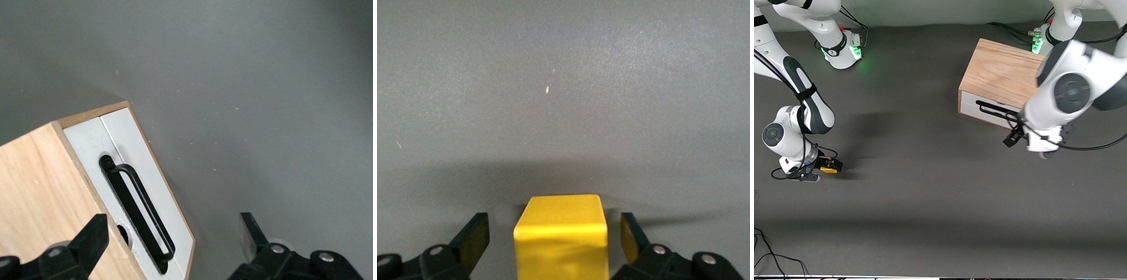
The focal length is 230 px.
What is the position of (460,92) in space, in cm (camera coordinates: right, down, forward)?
(-7.4, -3.5, 16.0)

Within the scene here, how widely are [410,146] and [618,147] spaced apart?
152 mm

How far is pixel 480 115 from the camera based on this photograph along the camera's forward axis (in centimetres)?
16.1

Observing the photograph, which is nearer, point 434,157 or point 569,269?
point 569,269

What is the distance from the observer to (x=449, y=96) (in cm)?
16.0

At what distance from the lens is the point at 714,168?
15.9 cm

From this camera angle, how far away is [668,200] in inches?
6.41

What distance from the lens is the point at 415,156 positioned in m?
0.166

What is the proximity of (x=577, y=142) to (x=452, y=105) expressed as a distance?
94 mm

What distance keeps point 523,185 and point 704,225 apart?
0.136 meters

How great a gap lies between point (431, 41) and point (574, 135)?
0.397 ft

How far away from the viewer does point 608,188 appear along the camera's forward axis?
163 millimetres

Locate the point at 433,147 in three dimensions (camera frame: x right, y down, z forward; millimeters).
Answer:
(-97, 5, 164)

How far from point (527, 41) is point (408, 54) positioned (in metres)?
0.086

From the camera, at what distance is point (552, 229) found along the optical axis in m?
0.115

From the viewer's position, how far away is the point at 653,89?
15.6cm

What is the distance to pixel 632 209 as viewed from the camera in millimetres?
164

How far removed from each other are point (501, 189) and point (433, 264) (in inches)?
2.91

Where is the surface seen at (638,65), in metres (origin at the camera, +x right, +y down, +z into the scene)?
(0.050, -0.052, 0.155)
